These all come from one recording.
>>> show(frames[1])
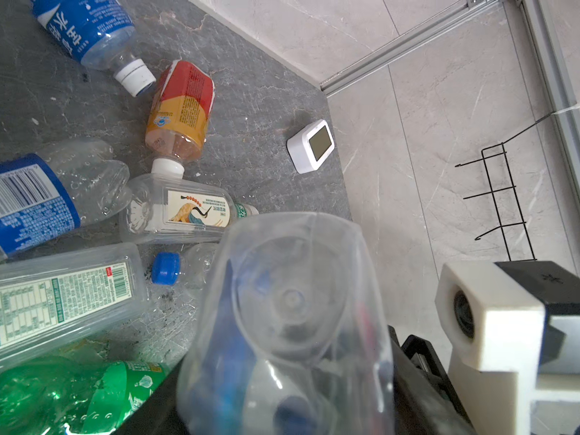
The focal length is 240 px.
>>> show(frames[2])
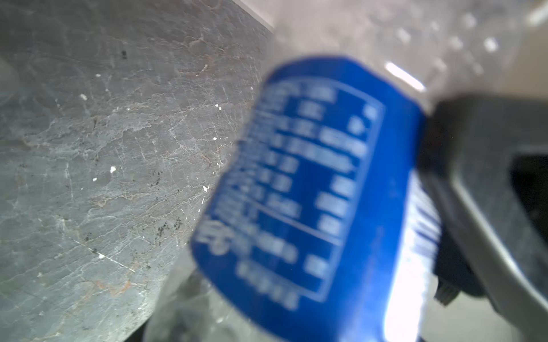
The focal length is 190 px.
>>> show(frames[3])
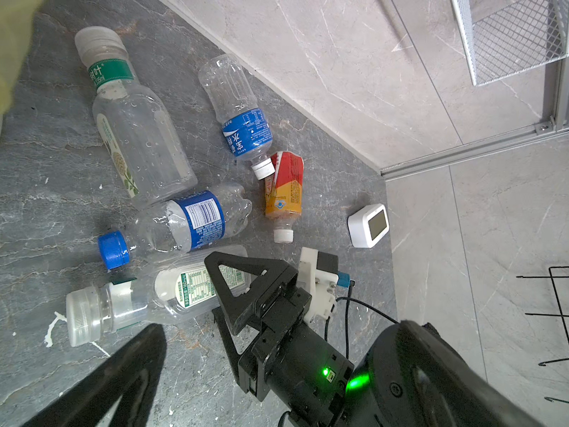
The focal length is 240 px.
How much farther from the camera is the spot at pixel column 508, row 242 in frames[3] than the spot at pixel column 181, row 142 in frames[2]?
35.6 centimeters
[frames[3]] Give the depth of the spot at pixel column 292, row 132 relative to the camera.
48.1 centimeters
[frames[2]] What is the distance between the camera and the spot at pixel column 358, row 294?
3.4 centimeters
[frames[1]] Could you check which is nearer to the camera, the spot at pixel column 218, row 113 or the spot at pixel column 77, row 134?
the spot at pixel column 77, row 134
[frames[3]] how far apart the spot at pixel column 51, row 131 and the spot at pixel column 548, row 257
91.5 centimeters
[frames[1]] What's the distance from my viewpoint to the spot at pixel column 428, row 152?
63.1 centimeters
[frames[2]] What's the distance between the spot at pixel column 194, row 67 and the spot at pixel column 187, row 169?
14.7 centimeters
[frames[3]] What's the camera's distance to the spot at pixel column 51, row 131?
21.8 centimeters
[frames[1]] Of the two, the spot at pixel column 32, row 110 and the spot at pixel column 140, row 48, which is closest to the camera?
the spot at pixel column 32, row 110
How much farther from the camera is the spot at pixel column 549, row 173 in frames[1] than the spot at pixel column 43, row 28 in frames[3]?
27.9 centimeters
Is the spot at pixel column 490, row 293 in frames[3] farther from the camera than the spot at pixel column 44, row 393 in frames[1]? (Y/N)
Y
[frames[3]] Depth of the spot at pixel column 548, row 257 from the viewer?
56.4 centimeters
